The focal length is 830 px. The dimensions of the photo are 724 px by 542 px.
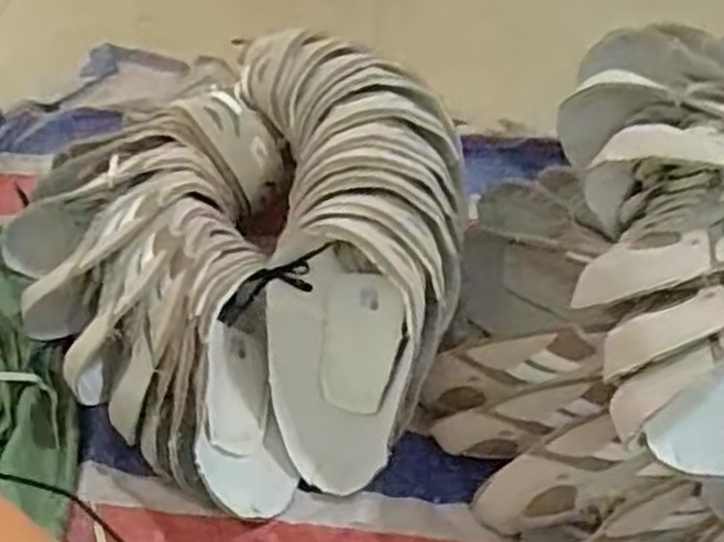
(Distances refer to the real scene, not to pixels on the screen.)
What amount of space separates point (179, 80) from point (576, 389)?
0.706m

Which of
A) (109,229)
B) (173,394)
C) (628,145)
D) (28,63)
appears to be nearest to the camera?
(628,145)

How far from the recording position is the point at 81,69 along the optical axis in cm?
112.9

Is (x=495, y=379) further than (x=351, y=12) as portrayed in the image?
No

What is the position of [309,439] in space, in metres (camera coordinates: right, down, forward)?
(-0.050, 0.159, 0.773)

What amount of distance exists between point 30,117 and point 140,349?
0.494m

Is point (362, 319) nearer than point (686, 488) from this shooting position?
No

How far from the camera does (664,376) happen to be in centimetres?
59.8

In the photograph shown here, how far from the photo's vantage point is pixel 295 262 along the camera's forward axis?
0.787m

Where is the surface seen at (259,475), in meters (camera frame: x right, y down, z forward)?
(-0.099, 0.195, 0.771)

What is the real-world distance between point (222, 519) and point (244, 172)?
15.15 inches

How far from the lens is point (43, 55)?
1.266 meters

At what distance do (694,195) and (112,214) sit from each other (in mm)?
533

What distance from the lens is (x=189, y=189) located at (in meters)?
0.839

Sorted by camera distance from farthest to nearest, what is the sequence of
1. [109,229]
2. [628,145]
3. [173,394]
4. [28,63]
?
[28,63]
[109,229]
[173,394]
[628,145]

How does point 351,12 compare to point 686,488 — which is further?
point 351,12

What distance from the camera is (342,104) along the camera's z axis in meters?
0.876

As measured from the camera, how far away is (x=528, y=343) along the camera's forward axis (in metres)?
0.767

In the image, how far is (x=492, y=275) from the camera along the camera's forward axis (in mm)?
905

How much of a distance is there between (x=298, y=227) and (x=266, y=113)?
21.2cm

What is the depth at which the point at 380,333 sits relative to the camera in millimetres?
782

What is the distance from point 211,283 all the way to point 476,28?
844 mm

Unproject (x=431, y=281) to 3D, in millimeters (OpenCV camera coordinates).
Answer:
(58, 11, 744)
